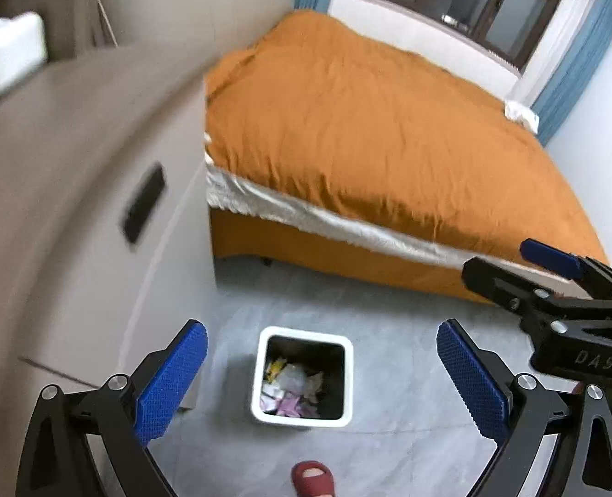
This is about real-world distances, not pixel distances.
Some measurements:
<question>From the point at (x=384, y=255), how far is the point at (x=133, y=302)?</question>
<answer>64.0 cm</answer>
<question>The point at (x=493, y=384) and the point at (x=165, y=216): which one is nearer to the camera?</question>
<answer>the point at (x=493, y=384)</answer>
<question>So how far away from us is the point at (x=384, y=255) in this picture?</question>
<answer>75.1 cm</answer>
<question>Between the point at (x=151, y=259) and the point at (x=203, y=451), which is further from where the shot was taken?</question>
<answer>the point at (x=203, y=451)</answer>
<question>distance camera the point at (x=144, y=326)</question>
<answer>26.9 cm</answer>
